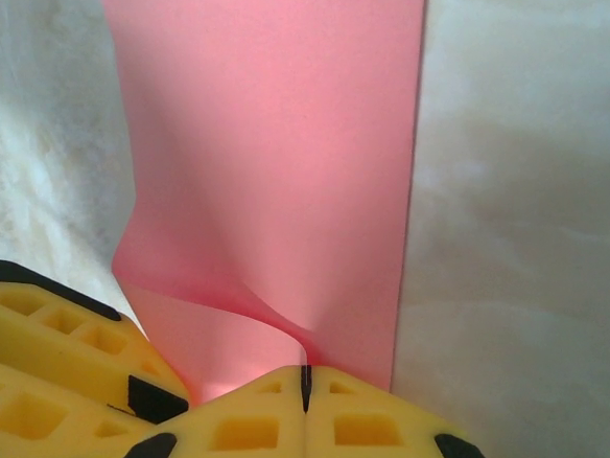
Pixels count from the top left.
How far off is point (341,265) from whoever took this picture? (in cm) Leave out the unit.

9

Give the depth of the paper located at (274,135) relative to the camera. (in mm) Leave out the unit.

95

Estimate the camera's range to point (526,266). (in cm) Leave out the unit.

7

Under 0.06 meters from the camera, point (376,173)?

No

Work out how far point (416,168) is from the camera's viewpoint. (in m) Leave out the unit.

0.07

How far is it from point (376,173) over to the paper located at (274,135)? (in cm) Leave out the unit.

3

